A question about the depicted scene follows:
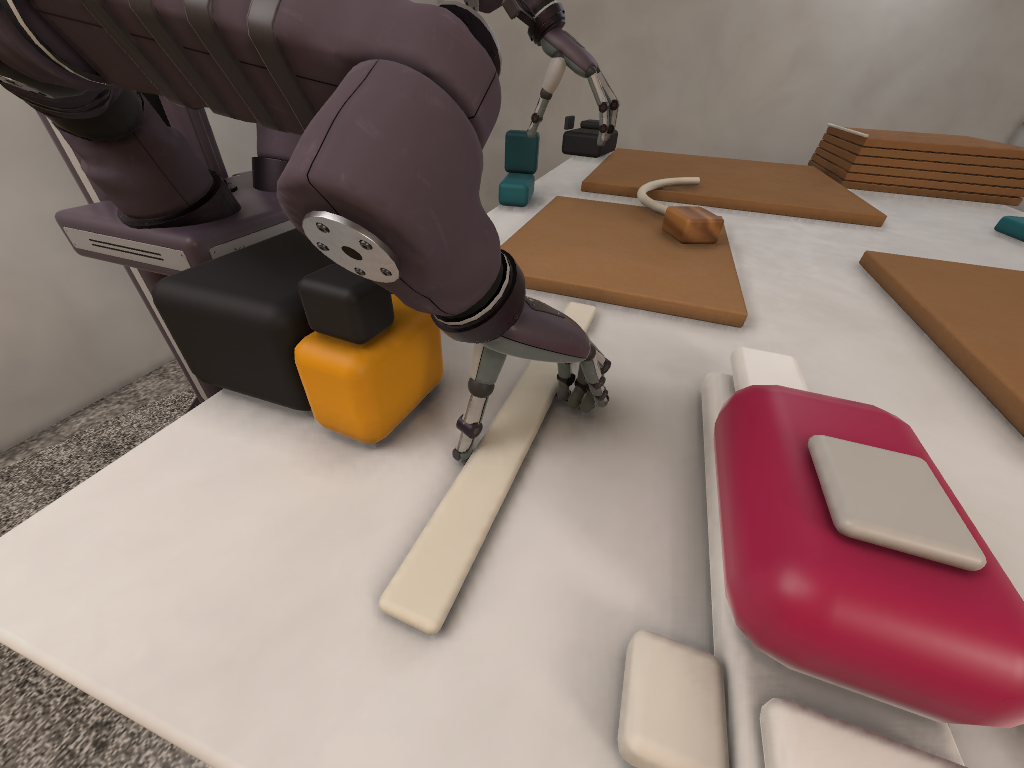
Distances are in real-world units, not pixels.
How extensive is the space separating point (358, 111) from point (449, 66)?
0.175ft

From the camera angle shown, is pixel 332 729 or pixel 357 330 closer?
pixel 332 729

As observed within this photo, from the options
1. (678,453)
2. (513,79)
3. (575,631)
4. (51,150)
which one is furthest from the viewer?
(513,79)

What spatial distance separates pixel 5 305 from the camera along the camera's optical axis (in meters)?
1.215

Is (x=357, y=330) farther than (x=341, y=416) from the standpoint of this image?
No

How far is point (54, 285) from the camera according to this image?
1.307 meters

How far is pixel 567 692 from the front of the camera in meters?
0.234

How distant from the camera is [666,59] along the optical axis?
2.621 meters

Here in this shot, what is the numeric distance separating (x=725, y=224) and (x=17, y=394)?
217.4cm

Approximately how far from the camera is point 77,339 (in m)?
1.394

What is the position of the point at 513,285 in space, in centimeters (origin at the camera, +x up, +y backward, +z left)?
(5.9, -24.3, -0.1)

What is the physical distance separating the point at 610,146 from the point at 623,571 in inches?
78.93

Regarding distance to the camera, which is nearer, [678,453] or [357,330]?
[357,330]

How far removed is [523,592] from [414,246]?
233mm

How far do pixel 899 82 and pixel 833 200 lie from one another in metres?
2.172

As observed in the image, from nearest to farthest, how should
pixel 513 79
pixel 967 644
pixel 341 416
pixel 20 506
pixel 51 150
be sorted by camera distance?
pixel 967 644
pixel 341 416
pixel 20 506
pixel 51 150
pixel 513 79

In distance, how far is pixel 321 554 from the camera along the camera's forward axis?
0.293 m

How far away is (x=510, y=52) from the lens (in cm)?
287.1

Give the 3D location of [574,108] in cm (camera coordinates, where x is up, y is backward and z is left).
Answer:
(200.4, -293.6, -45.5)

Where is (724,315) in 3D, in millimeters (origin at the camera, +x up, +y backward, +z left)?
(99, -586, -308)

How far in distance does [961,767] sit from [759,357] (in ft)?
1.071

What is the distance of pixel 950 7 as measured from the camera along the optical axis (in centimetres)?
213.7

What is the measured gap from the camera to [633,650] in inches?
9.06
